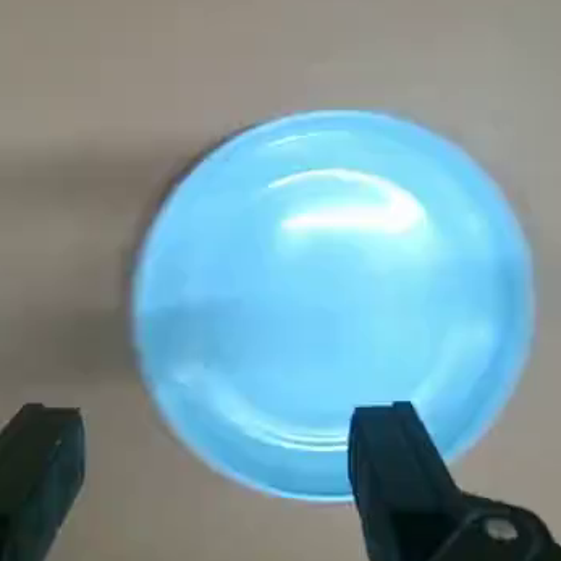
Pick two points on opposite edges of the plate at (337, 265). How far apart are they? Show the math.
Physical size: about 20.1 cm
Edge pixels: (143, 374), (520, 229)
Size in the image = sqrt((520 - 143)^2 + (374 - 229)^2) = 404 px
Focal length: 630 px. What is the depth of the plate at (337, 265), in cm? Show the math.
Depth = focal length * physical size / size in the image = 630 * 20.1 / 404 = 31.3 cm
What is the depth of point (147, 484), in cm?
33.4
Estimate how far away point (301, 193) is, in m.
0.32
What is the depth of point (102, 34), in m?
0.31
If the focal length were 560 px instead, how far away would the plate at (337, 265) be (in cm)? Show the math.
Depth = focal length * physical size / size in the image = 560 * 20.1 / 404 = 27.9 cm
